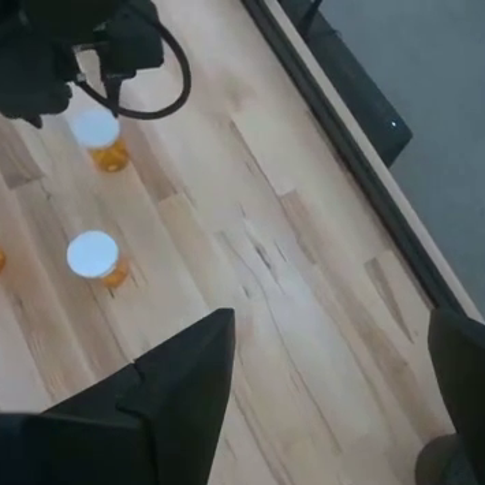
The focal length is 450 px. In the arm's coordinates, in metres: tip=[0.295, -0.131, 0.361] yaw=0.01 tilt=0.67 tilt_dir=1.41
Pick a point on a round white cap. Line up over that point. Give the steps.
Round white cap: pixel (93, 123)
Where the gripper would land: (250, 369)
Error right in the image ≈ -0.170 m
Error up in the image ≈ 0.237 m
Image right, in the arm's axes = (cos(yaw), sin(yaw)) = (cos(0.01), sin(0.01)) = (1.000, 0.010)
Image up, in the arm's axes = (-sin(yaw), cos(yaw)) = (-0.010, 1.000)
Move = error right × image right + error up × image up = -0.170 × (1.000, 0.010) + 0.237 × (-0.010, 1.000) = (-0.172, 0.235) m
New position = tip + move = (0.295, -0.131) + (-0.172, 0.235) = (0.123, 0.104) m
Distance to move = √((-0.172)² + 0.235²) = 0.291 m
Lined up before the move (within 0.02 m)? 0.291 ≥ 0.02, so no
